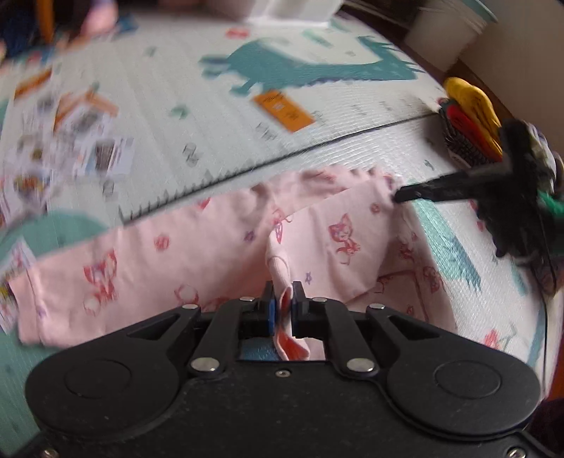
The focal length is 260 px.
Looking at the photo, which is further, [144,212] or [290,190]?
[290,190]

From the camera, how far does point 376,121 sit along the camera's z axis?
0.43 m

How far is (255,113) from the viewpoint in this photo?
335 mm

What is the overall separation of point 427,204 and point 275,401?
0.40 m

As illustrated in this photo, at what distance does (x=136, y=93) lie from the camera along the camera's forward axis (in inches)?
11.49

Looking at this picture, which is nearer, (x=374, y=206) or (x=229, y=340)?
(x=229, y=340)

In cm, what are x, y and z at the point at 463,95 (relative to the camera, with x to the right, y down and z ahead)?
(38.5, -28.0, 41.0)

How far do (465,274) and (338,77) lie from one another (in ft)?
1.43

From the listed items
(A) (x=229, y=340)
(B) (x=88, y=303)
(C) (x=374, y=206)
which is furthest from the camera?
(C) (x=374, y=206)

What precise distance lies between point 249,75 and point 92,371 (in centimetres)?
43.7

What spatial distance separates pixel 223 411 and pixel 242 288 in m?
0.18

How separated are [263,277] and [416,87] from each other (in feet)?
2.37

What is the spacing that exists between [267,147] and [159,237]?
0.17 m

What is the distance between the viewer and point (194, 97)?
1.043 feet

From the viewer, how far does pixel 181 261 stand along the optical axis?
0.22m

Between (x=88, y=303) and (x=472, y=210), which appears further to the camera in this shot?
(x=472, y=210)

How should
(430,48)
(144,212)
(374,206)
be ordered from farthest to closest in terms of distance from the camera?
(430,48) > (374,206) > (144,212)

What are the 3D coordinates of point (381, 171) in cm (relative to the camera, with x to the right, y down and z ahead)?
(14.0, -7.9, 35.1)

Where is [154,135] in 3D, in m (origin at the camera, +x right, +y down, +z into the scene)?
(-0.152, -0.107, 0.270)

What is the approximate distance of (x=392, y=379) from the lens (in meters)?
0.05

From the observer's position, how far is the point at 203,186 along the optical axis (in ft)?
0.85

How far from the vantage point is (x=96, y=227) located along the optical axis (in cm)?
20.4

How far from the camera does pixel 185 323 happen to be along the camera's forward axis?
0.259ft
